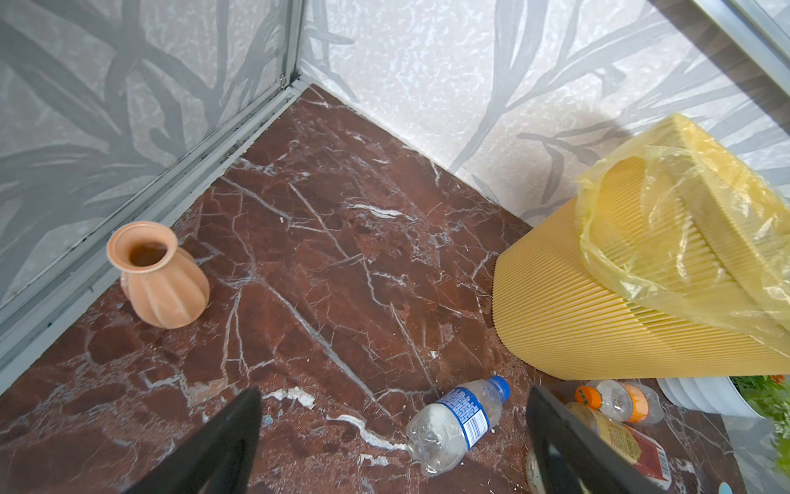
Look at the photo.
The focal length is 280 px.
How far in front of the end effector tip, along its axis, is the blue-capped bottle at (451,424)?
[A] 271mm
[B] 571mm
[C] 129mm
C
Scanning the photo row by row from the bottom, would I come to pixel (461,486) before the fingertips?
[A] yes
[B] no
A
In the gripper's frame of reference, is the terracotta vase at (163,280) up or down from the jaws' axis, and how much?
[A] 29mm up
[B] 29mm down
B
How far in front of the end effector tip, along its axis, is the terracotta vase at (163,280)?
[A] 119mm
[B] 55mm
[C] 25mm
A
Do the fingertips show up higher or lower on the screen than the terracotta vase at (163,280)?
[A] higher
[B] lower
B
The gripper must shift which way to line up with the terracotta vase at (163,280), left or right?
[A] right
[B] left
B
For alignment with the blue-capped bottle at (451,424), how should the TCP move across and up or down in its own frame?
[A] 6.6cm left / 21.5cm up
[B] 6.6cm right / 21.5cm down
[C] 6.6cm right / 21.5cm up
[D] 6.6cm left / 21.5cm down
B
